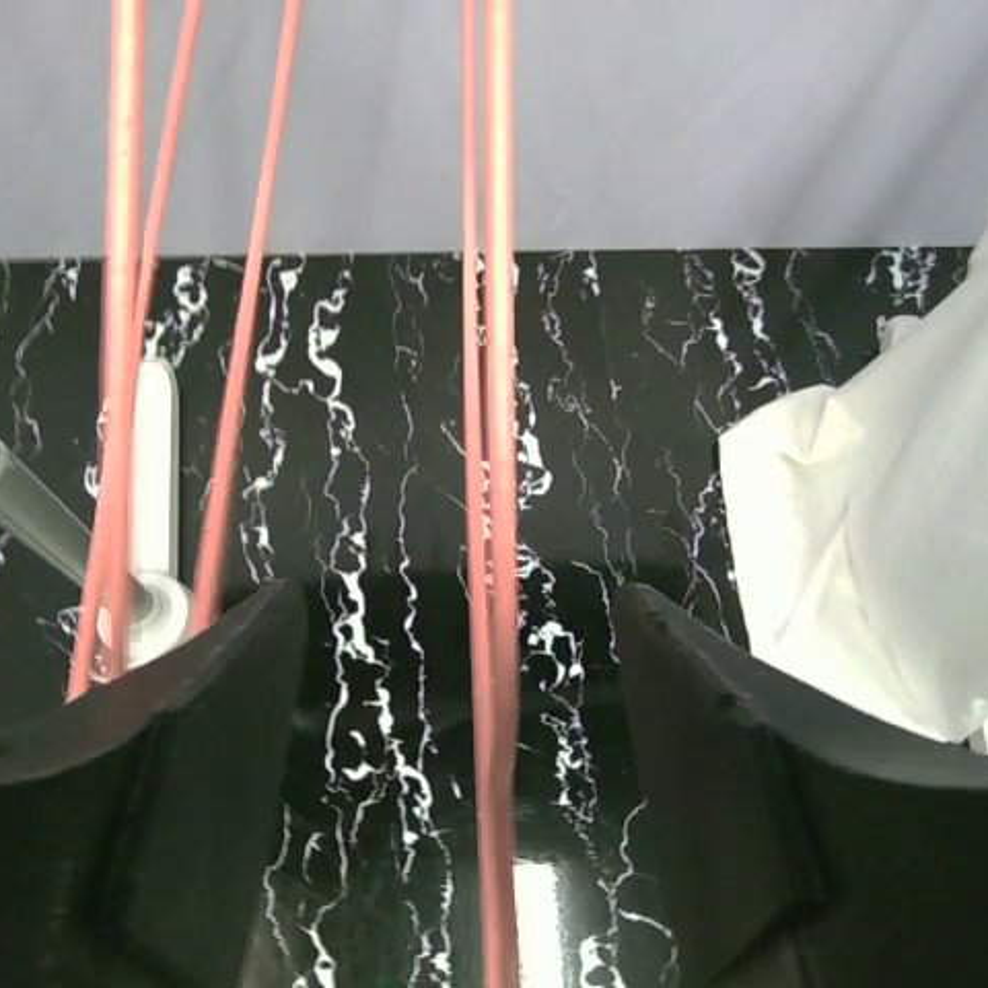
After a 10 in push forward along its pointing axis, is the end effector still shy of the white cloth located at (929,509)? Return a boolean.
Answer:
false
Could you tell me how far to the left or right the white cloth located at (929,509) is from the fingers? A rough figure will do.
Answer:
25 cm to the right
